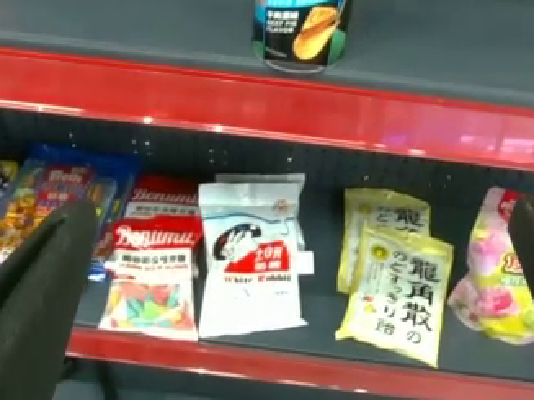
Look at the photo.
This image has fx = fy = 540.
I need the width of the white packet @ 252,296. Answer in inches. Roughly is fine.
Around 5 in across.
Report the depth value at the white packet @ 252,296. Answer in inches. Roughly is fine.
It's 28 in away.
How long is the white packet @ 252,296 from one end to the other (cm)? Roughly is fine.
22 cm, roughly.
